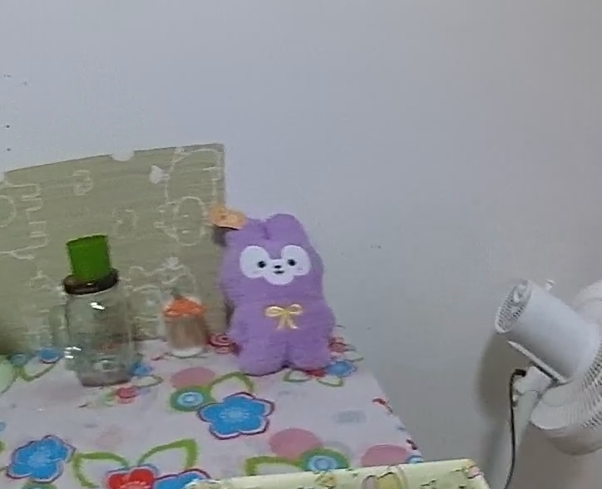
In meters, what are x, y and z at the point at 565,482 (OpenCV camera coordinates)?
(0.687, 0.522, 1.054)

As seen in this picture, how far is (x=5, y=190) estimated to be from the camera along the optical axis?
652mm

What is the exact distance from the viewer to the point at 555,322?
0.682m

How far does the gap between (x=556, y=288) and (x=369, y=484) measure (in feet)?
2.406

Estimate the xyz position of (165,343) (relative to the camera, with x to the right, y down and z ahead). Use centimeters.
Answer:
(-19.8, 14.4, 72.2)

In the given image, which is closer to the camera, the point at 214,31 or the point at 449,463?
the point at 449,463

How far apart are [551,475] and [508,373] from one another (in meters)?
0.377

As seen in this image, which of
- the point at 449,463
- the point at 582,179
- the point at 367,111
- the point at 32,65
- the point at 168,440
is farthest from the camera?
the point at 582,179

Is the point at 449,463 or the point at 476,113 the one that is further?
the point at 476,113

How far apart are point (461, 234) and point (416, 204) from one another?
96 millimetres

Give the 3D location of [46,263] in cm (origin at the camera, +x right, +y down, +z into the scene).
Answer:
(-36.9, 1.4, 68.8)

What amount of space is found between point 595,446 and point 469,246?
1.216ft

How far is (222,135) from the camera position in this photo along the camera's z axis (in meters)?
0.708

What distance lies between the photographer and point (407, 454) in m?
0.473

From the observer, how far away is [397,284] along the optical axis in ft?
2.666

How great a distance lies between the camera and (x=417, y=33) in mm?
729

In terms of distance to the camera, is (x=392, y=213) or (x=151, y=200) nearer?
(x=151, y=200)

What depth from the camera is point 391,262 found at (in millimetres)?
802

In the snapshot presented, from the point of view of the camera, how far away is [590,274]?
891 millimetres

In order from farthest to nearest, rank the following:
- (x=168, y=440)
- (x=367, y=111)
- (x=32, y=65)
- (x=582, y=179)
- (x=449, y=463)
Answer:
(x=582, y=179) → (x=367, y=111) → (x=32, y=65) → (x=168, y=440) → (x=449, y=463)

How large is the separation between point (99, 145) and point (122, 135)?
0.117 feet

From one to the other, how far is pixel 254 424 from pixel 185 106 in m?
0.436

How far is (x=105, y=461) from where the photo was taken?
44.7cm
